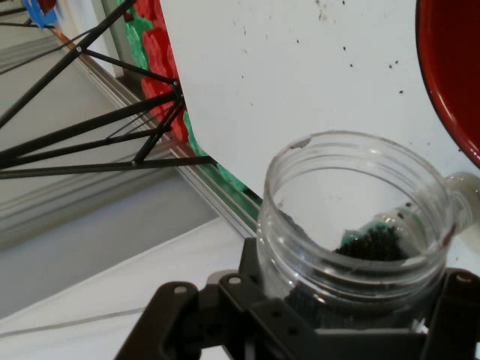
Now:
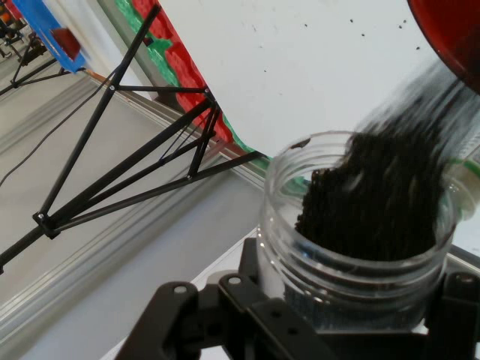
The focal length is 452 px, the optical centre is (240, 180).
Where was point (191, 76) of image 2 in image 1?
[163, 65]
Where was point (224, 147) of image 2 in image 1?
[176, 145]
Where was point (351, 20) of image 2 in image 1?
[344, 48]
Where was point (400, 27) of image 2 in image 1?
[390, 67]
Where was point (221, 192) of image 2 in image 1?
[161, 188]
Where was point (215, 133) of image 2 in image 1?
[171, 129]
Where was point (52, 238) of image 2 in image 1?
out of view
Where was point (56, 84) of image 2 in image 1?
[17, 35]
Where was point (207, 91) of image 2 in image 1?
[176, 83]
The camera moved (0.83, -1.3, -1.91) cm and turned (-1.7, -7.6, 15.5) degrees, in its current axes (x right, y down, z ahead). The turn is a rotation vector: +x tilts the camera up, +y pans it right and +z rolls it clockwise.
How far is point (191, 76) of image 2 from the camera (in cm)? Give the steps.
Match in image 1: (163, 65)
Lens distortion: small
With the camera's turn undone = (163, 65) rotated by (1.7, 7.6, -15.5) degrees = (193, 70)
Disparity in y = 70 − 76 = -6 px, too small to triangulate
Depth by eye ≈ 104.3 cm
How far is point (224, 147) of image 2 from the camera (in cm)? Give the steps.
Match in image 1: (176, 145)
Lens distortion: small
With the camera's turn undone = (176, 145) rotated by (1.7, 7.6, -15.5) degrees = (227, 142)
Disparity in y = 142 − 147 = -5 px, too small to triangulate
Depth by eye ≈ 117.6 cm
